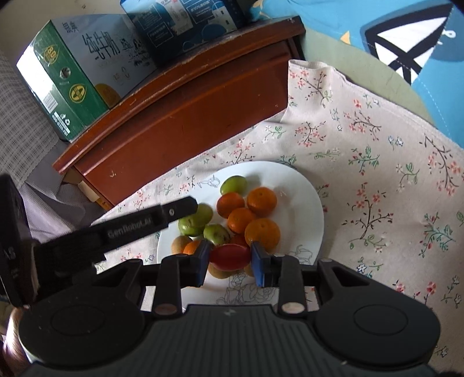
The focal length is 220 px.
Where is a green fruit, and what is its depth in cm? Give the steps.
Location: (235, 184)
Opposite edges: (221, 185), (247, 185)
Span in pixels = 247 - 221 = 26 px
Actual span ≈ 3.1 cm
Depth = focal length * actual span / span in pixels = 220 * 3.1 / 26 = 26.2 cm
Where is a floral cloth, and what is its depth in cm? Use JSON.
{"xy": [387, 177], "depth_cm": 19.3}
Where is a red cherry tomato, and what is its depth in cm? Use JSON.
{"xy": [228, 257], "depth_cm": 13.2}
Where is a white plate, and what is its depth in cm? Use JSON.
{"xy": [298, 215], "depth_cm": 21.8}
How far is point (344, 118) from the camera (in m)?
0.237
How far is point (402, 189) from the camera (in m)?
0.175
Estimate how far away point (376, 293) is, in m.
0.055
